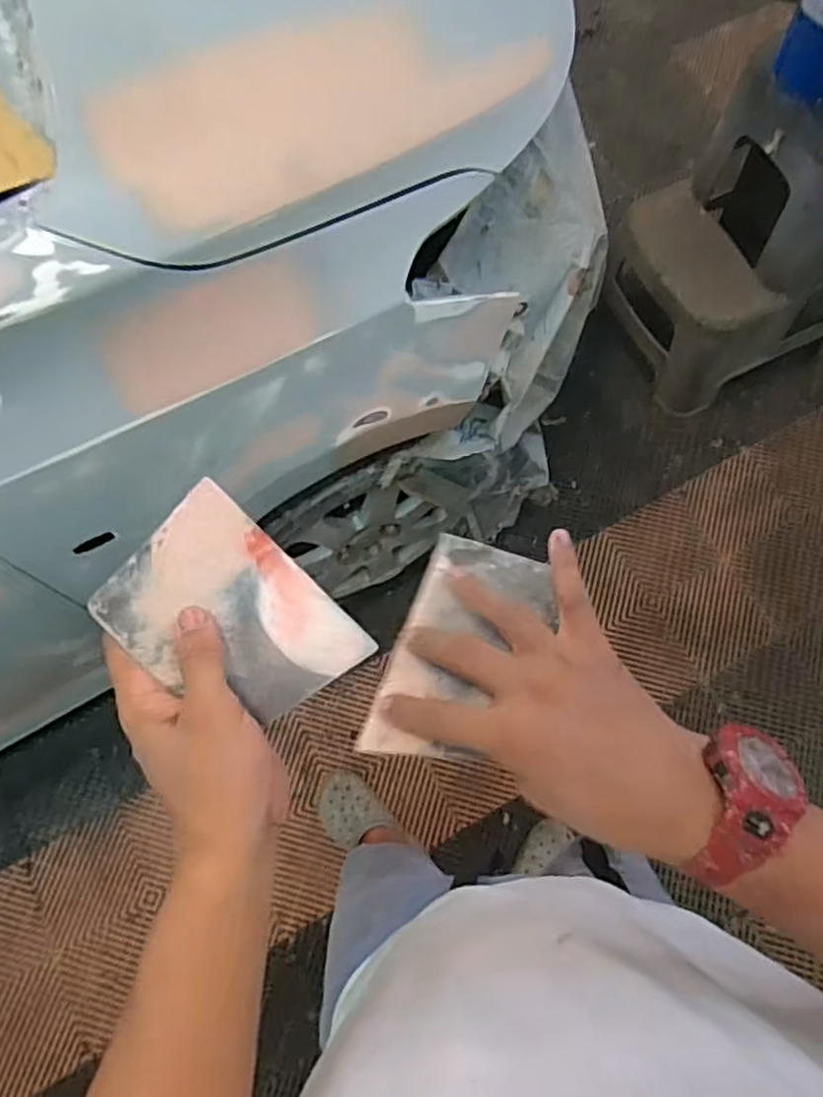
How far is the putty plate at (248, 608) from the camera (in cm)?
39.9
